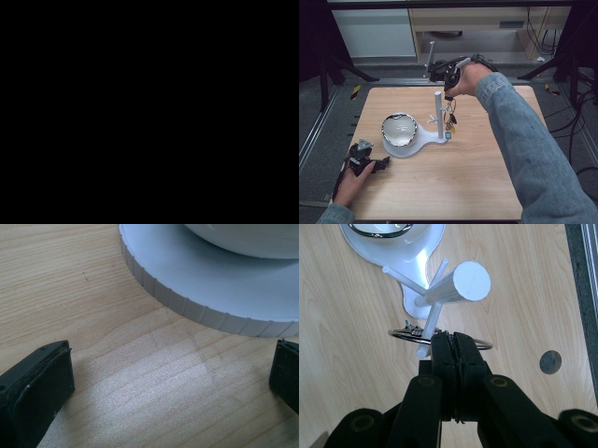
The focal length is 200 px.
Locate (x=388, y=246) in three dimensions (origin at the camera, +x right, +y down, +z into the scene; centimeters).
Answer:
(-9.5, -14.1, 31.2)

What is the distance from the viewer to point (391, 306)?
335mm

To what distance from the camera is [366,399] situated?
343 millimetres

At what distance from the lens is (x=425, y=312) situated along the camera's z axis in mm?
341

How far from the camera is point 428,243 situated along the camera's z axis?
33.1 centimetres

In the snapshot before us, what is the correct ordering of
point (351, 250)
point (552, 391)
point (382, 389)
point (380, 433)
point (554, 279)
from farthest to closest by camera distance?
1. point (552, 391)
2. point (554, 279)
3. point (382, 389)
4. point (351, 250)
5. point (380, 433)

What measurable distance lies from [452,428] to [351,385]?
0.672 feet

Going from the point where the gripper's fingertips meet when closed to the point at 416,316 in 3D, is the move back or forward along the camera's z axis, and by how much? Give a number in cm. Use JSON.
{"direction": "forward", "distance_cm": 22.5}

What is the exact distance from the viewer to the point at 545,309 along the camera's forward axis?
0.404 meters

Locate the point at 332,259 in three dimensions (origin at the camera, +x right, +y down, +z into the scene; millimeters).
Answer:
(-183, -121, 306)

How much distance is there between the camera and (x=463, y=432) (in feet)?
1.304

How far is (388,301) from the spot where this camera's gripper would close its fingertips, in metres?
0.251

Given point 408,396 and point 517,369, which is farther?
point 517,369

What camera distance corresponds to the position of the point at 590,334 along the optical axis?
1.192 m

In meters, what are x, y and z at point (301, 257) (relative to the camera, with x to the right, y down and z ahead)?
(-0.228, -0.121, 0.295)

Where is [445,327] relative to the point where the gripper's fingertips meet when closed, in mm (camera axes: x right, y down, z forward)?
(-6, -22, 249)

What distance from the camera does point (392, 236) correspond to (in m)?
0.242

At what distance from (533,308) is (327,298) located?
1.195ft

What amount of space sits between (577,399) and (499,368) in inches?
7.63

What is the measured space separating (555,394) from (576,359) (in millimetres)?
82

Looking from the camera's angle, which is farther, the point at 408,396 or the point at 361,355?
the point at 361,355

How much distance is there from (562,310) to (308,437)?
1.706ft

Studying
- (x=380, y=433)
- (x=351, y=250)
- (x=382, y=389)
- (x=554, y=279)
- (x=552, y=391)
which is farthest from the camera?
(x=552, y=391)

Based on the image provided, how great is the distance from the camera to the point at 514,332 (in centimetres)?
39.5

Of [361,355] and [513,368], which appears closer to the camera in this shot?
[361,355]

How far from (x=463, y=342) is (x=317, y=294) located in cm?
30.5

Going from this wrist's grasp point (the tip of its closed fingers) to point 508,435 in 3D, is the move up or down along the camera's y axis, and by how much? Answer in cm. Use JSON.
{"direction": "down", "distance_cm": 1.9}
